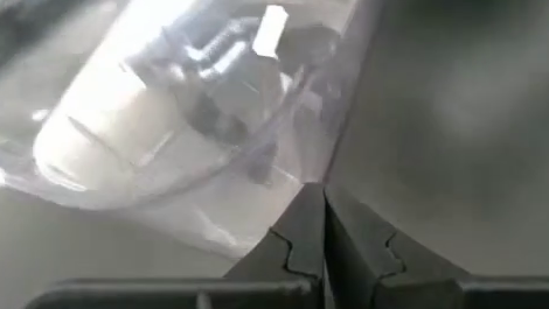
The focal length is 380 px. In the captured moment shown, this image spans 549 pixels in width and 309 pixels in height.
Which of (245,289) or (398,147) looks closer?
(245,289)

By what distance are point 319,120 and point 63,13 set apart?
0.626 feet

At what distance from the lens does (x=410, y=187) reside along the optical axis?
16.1 cm

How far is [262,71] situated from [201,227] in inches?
3.16

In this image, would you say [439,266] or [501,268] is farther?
[501,268]

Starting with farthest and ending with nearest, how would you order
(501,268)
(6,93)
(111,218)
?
(6,93)
(111,218)
(501,268)

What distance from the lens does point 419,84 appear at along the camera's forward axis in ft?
0.601

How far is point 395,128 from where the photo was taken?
0.175 m

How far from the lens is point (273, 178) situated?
0.565ft

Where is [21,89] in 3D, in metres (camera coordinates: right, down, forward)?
(-0.151, -0.039, 0.229)

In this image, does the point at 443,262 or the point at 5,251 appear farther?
the point at 5,251

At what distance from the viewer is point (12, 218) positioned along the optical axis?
0.611 ft

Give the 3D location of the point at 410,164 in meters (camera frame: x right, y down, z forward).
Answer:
(0.060, 0.005, 0.166)

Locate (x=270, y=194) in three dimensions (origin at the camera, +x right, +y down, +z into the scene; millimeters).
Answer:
(-2, 18, 170)

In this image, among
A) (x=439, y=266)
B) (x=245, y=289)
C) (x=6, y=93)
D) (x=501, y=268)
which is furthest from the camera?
(x=6, y=93)

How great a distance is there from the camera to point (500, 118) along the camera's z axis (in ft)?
0.551

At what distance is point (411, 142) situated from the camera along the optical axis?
0.559 feet

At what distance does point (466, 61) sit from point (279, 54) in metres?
0.094

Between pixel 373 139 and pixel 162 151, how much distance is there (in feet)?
0.329

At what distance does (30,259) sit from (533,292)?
19.7 cm

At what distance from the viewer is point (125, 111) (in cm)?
19.5

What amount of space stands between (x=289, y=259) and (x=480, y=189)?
0.408 feet

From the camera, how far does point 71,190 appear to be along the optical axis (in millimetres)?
185
